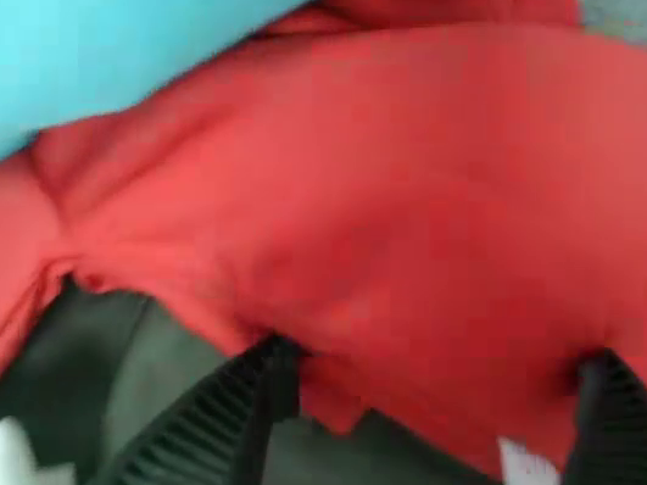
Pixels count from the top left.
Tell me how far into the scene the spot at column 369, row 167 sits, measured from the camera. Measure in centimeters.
13.7 cm
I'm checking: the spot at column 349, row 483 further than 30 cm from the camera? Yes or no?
No
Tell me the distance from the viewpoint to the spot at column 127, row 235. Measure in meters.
0.142 m
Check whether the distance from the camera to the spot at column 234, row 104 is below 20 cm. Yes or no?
Yes
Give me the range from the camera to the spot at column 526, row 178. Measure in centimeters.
13.5 cm
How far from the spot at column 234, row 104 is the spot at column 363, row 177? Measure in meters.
0.037 m
